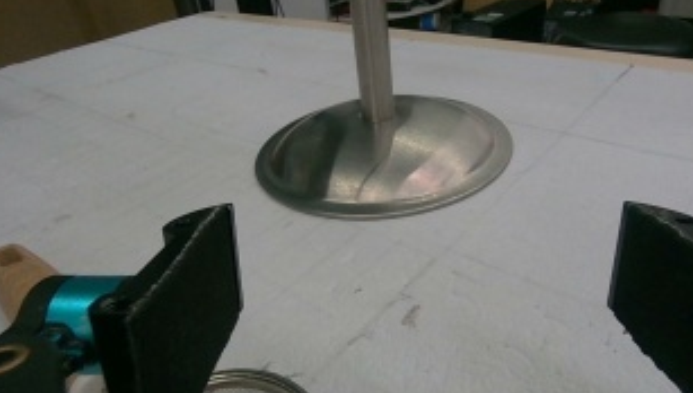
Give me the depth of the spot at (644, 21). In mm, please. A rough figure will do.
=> 1123 millimetres
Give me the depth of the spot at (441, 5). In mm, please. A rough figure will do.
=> 3046 millimetres
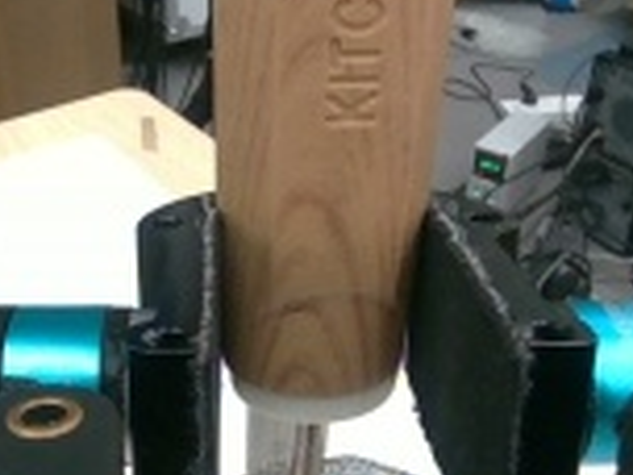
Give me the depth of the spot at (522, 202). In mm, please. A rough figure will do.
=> 1998 millimetres
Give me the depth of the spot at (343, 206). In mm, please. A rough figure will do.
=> 98 millimetres
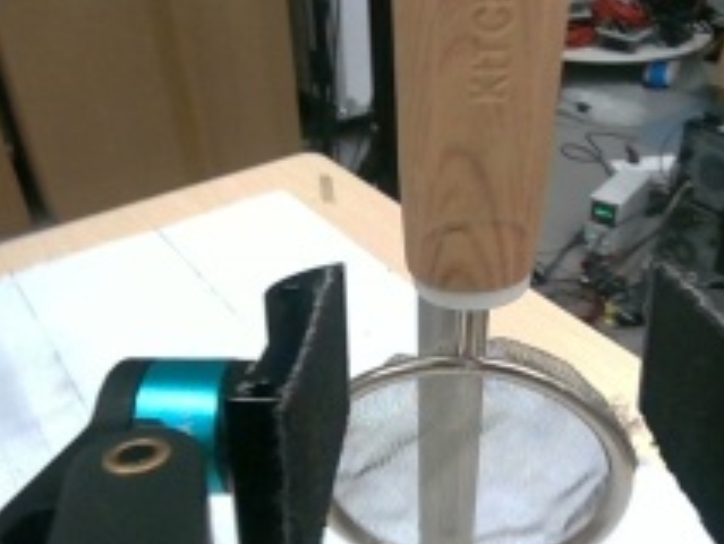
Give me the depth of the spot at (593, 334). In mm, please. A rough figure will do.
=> 558 millimetres
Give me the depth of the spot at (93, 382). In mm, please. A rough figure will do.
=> 533 millimetres
